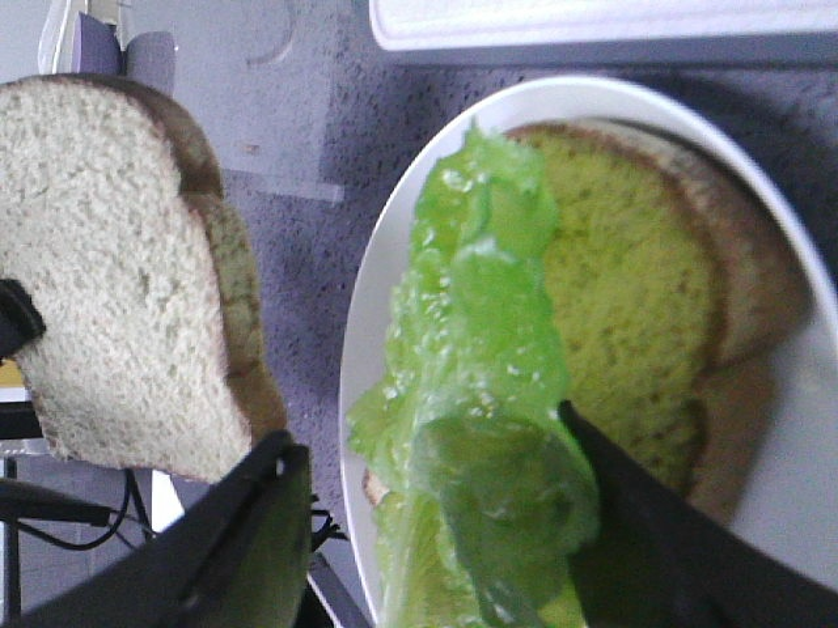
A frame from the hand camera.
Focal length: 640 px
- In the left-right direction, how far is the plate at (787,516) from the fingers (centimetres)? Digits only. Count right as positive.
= 6.9
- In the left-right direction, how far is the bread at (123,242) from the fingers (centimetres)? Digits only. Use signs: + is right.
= -9.5
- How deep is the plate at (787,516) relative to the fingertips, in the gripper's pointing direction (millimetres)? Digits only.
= 6
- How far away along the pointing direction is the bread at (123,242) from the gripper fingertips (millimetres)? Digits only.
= 99
